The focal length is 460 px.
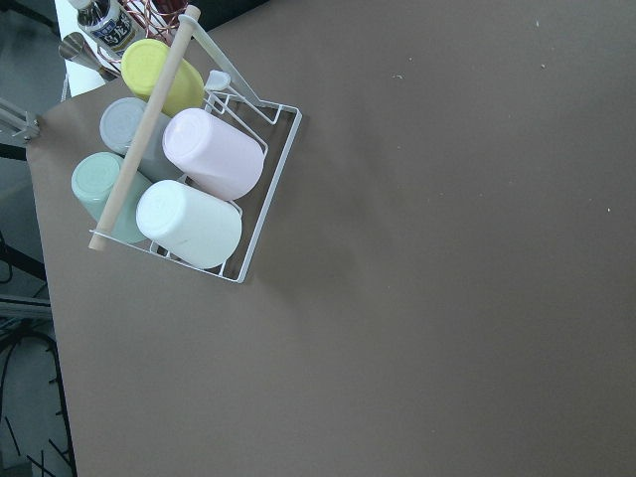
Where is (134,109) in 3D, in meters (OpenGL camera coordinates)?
(-0.181, 0.129, -0.454)

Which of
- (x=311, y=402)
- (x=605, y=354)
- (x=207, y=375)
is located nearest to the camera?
(x=605, y=354)

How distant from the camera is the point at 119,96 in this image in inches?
26.48

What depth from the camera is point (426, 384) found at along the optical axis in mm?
481

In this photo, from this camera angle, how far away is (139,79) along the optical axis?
462 mm

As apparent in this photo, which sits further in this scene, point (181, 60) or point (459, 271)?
point (459, 271)

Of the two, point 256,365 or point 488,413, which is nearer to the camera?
point 488,413

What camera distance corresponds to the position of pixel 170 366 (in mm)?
562

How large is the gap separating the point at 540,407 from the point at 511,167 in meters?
0.250

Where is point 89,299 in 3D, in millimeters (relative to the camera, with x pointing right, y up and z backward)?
(-303, -77, -613)

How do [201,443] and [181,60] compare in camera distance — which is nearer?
[181,60]

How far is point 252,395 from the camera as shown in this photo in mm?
528

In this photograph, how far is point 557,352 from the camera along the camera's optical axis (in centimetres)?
45.6

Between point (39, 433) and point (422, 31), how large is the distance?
5.225 feet

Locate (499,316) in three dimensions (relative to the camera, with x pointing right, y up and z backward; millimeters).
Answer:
(186, -78, -477)

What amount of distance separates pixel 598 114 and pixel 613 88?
0.033 metres

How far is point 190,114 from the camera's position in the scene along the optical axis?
0.431m

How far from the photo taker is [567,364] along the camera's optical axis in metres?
0.451

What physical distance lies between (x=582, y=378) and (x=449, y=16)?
0.434m

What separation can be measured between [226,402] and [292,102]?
37.7cm

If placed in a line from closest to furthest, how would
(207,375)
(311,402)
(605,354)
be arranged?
(605,354) → (311,402) → (207,375)

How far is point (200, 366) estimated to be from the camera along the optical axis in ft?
1.811

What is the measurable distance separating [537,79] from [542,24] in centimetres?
7.1
